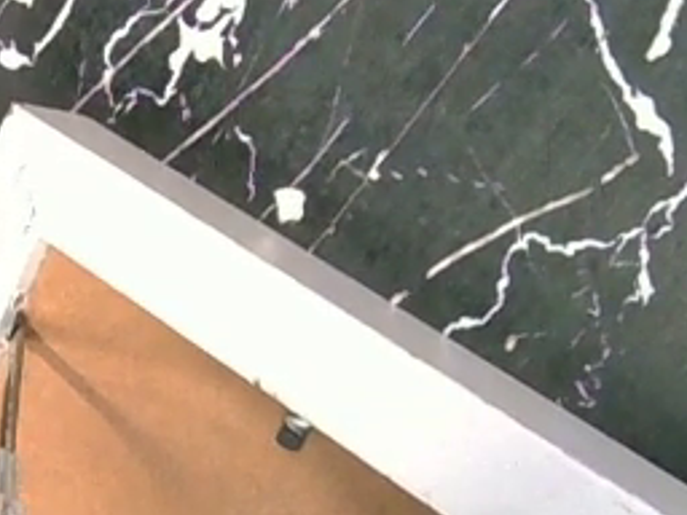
**Question:** Which is nearer to us in this shot, the spot at pixel 610,390 or the spot at pixel 183,95?
**Answer:** The spot at pixel 610,390 is the nearer one.

**Question:** Which is farther out, the spot at pixel 468,435 or the spot at pixel 17,253?
**Answer:** The spot at pixel 17,253, it's more distant.

**Question:** Check whether the spot at pixel 41,68 lies at a greater depth than the spot at pixel 580,435. (yes/no)
**Answer:** yes

